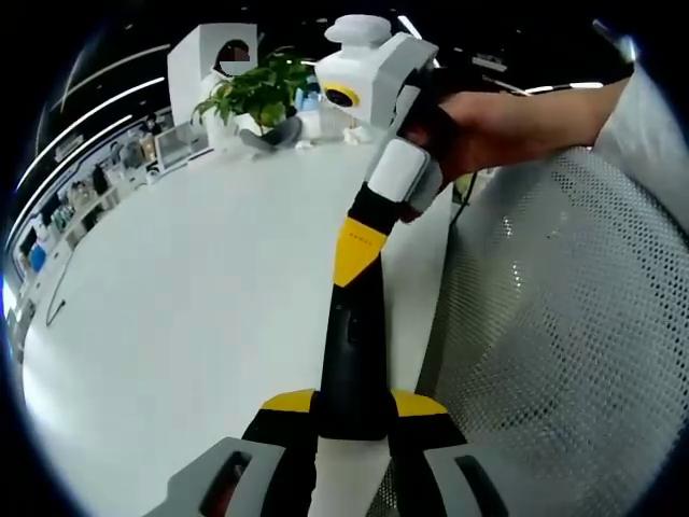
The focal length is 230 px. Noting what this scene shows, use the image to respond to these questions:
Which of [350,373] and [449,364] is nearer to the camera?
[350,373]

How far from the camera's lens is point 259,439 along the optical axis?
60mm

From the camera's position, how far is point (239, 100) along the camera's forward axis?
412mm

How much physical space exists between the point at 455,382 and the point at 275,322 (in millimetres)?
135

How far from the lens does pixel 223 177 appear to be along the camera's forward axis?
0.409 metres

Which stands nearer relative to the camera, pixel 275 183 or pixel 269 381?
pixel 269 381

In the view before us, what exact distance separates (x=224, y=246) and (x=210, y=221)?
86mm

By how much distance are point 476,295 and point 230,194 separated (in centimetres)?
38.9

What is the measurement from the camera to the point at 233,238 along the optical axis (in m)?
0.237

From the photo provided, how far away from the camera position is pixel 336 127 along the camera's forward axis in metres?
0.511

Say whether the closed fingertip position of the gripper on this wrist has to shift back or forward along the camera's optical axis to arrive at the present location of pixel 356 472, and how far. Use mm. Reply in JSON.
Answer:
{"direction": "back", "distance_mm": 33}

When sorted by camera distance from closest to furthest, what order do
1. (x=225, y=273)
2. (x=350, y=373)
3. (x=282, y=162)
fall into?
(x=350, y=373)
(x=225, y=273)
(x=282, y=162)

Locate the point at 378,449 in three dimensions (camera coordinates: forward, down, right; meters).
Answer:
(0.101, 0.096, 0.012)

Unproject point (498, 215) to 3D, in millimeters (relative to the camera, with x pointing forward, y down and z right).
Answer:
(165, -54, 123)

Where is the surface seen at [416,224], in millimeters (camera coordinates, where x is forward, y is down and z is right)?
(249, -61, 67)

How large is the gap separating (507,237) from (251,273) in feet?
0.736

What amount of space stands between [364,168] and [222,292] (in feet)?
1.040

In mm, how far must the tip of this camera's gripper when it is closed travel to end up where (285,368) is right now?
47

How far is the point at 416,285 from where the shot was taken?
0.606ft

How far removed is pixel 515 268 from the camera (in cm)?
13.2

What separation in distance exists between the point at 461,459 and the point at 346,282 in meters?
0.116

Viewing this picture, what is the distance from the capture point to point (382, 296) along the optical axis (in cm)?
15.9

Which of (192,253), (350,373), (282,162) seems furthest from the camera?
(282,162)

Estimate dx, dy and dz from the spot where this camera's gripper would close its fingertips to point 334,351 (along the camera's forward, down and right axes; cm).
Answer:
(0.3, -0.8, -1.1)

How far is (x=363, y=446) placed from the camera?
102mm

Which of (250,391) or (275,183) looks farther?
(275,183)

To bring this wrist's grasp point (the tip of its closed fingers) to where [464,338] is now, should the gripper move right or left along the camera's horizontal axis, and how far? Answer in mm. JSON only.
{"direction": "right", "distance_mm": 80}
